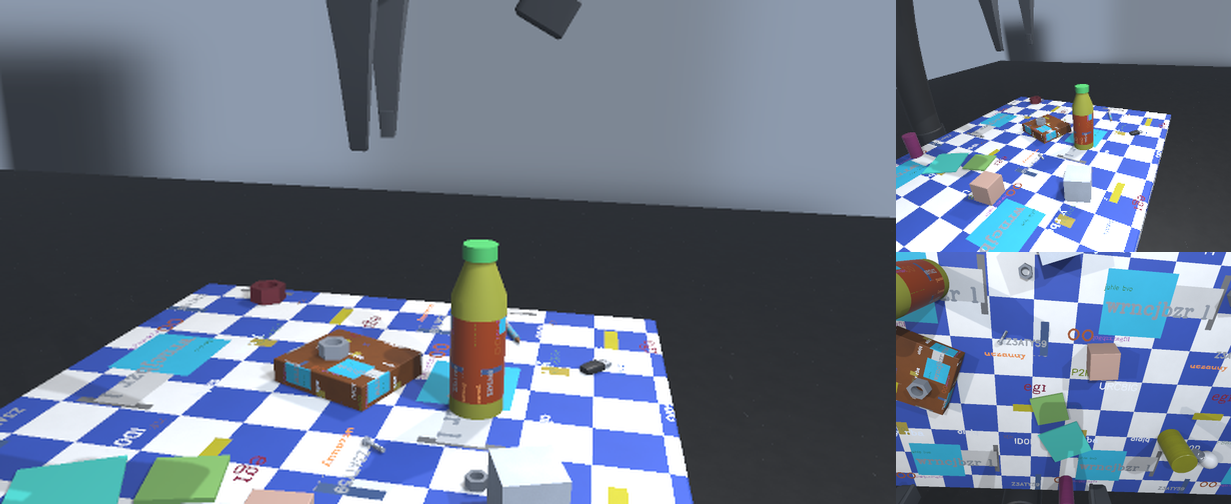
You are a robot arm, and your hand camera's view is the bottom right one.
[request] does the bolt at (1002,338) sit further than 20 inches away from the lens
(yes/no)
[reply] no
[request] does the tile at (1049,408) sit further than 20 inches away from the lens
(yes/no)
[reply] no
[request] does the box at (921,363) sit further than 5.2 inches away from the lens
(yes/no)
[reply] yes
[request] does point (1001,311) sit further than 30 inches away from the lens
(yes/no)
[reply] no
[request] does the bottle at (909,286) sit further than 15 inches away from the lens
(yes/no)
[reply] no
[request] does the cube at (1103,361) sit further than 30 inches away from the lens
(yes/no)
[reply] no
